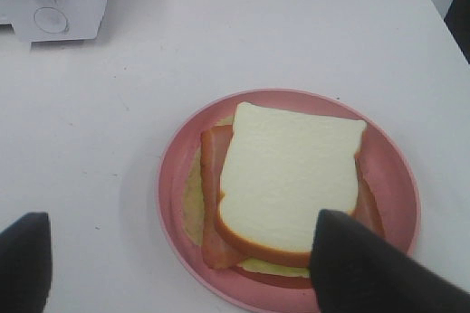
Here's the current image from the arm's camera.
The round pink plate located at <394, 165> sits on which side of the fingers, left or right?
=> I'm going with right.
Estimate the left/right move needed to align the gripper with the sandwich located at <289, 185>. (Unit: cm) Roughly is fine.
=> Something like 9 cm right.
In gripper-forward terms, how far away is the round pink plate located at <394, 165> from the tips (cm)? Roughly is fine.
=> 24 cm or so.
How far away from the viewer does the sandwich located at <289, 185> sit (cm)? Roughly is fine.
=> The camera is 34 cm from the sandwich located at <289, 185>.
